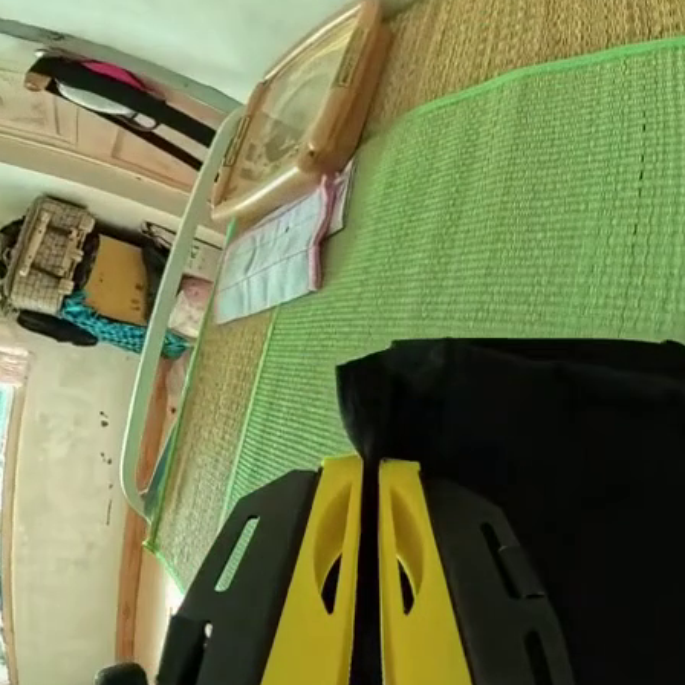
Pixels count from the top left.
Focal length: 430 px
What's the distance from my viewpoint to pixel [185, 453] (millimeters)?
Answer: 741
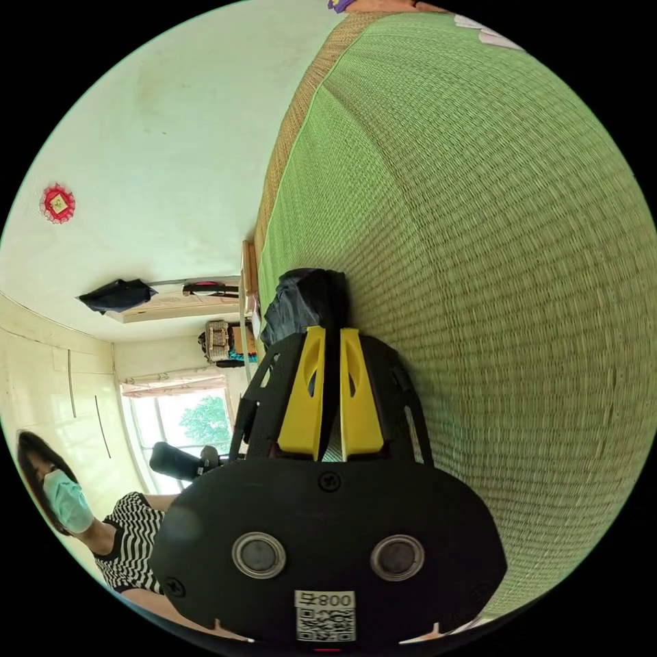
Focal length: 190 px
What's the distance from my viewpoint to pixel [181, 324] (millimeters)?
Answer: 2205
